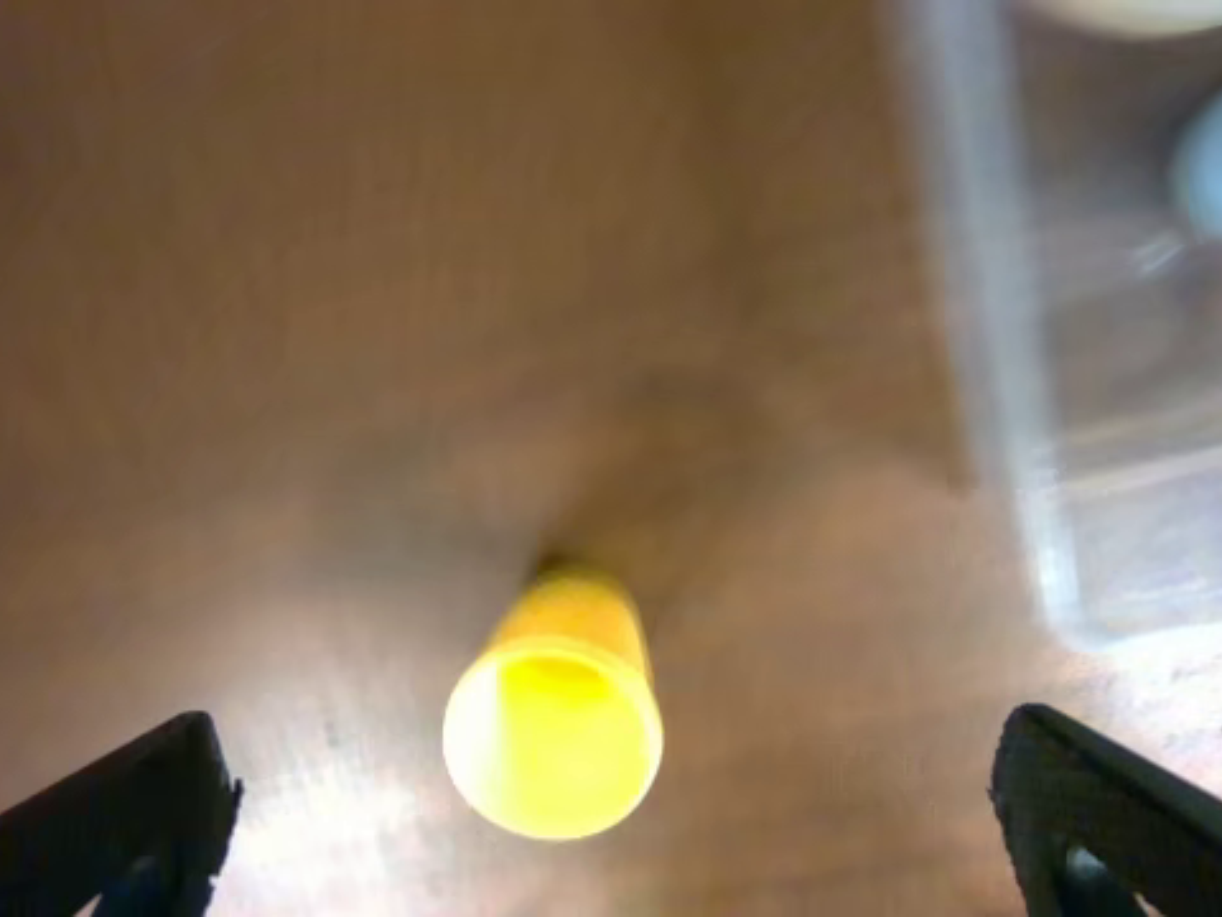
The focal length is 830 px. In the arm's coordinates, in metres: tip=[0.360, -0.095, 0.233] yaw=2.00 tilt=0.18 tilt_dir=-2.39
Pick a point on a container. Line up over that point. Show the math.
Container: at (1197, 385)
Spot straight below the gripper: (656, 372)
Offset right in the picture ≈ 0.211 m
Offset up in the picture ≈ 0.000 m
Picture right, in the arm's axes = (cos(yaw), sin(yaw)) = (cos(2.00), sin(2.00)) = (-0.416, 0.909)
Picture up, in the arm's axes = (-sin(yaw), cos(yaw)) = (-0.909, -0.416)
Move = offset right × picture right + offset up × picture up = 0.211 × (-0.416, 0.909) + 0.000 × (-0.909, -0.416) = (-0.088, 0.192) m
Goal = tip + move = (0.360, -0.095) + (-0.088, 0.192) = (0.272, 0.097) m
Distance to move = √((-0.088)² + 0.192²) = 0.211 m
Already lined up (within 0.02 m)? 0.211 ≥ 0.02, so no
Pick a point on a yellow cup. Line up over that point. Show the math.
Yellow cup: at (553, 727)
Spot straight below the gripper: (656, 372)
Offset right in the picture ≈ -0.036 m
Offset up in the picture ≈ -0.137 m
Picture right, in the arm's axes = (cos(yaw), sin(yaw)) = (cos(2.00), sin(2.00)) = (-0.416, 0.909)
Picture up, in the arm's axes = (-sin(yaw), cos(yaw)) = (-0.909, -0.416)
Move = offset right × picture right + offset up × picture up = -0.036 × (-0.416, 0.909) + (-0.137) × (-0.909, -0.416) = (0.140, 0.024) m
Goal = tip + move = (0.360, -0.095) + (0.140, 0.024) = (0.500, -0.071) m
Distance to move = √(0.140² + 0.024²) = 0.142 m
Already lined up (within 0.02 m)? 0.142 ≥ 0.02, so no
